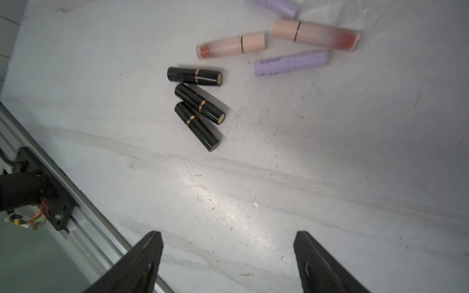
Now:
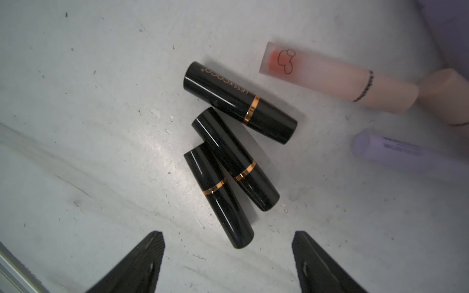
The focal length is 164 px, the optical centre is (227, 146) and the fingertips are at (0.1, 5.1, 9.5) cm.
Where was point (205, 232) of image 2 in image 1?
[198, 157]
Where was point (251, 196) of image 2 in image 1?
[209, 117]
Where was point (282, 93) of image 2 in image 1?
[215, 64]
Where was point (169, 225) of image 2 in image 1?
[178, 160]
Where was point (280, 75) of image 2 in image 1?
[207, 56]
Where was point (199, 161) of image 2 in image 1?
[180, 109]
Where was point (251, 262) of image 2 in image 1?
[227, 167]
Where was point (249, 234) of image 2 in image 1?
[216, 141]
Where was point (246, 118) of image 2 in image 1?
[196, 80]
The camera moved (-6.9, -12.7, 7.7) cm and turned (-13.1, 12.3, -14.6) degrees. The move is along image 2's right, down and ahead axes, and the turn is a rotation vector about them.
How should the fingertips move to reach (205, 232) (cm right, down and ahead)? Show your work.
In image 1: (198, 157)
Lens distortion: small
Without the rotation = (198, 157) rotated by (13.1, -12.3, 14.6) degrees = (162, 106)
Shift in y = 106 − 232 = -126 px
Pixels from centre = 106 − 146 = -40 px
Depth = (focal length × move down − pixels from centre × move ahead) / shift = (164 × (-12.7) − (-40) × 7.7) / (-126) = (-2082.8 − (-308)) / (-126) = -1774.8 / (-126) = 14.1 cm
Right of the camera ≈ -1.9 cm
Down from the camera ≈ 6.8 cm
From the fingertips = (right, down, depth) − fingertips = (-1.9, 6.8, 14.1) − (0.1, 5.1, 9.5) = (-2.0, 1.7, 4.6) cm
Between the fingers? no
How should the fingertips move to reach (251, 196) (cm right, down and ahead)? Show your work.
In image 1: (209, 117)
Lens distortion: small
Without the rotation = (209, 117) rotated by (13.1, -12.3, 14.6) degrees = (184, 65)
Shift in y = 65 − 196 = -131 px
Pixels from centre = 65 − 146 = -81 px
Depth = (focal length × move down − pixels from centre × move ahead) / shift = (164 × (-12.7) − (-81) × 7.7) / (-131) = (-2082.8 − (-623.7)) / (-131) = -1459.1 / (-131) = 11.1 cm
Right of the camera ≈ 1.6 cm
Down from the camera ≈ 3.2 cm
From the fingertips = (right, down, depth) − fingertips = (1.6, 3.2, 11.1) − (0.1, 5.1, 9.5) = (1.5, -1.9, 1.6) cm
Between the fingers? no
